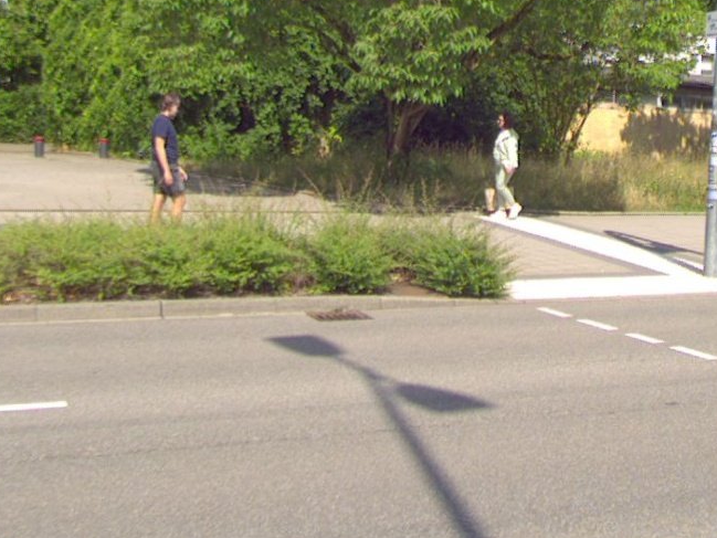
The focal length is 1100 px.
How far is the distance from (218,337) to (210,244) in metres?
1.84

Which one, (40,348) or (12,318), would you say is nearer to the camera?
(40,348)

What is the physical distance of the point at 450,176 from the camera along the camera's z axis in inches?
828

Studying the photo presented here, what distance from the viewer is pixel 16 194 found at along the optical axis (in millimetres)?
17906

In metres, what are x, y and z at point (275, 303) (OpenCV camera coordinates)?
(-0.71, 0.28, 9.91)

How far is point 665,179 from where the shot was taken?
20735 mm

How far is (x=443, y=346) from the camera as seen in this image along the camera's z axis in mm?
8282

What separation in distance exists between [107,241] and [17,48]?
31.5 metres

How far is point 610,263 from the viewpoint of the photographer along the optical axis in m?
13.1

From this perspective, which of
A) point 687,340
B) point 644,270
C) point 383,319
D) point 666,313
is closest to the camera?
point 687,340

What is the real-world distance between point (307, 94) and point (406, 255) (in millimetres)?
17527

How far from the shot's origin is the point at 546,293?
11.1 metres

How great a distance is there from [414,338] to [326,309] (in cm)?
166

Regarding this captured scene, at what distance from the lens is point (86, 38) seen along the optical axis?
102 feet

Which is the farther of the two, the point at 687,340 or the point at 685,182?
the point at 685,182

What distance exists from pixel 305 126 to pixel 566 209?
11.8 metres

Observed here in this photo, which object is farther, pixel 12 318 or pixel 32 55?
pixel 32 55

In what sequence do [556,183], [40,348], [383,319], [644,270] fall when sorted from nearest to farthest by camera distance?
[40,348] < [383,319] < [644,270] < [556,183]

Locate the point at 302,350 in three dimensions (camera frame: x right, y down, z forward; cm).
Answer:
(-39, 56, 806)

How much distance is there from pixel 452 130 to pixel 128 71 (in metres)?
8.09

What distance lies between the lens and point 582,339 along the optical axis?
8.56 metres

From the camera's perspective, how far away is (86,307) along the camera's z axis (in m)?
9.43

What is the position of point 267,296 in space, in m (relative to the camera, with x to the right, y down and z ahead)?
(-0.79, 0.23, 9.98)
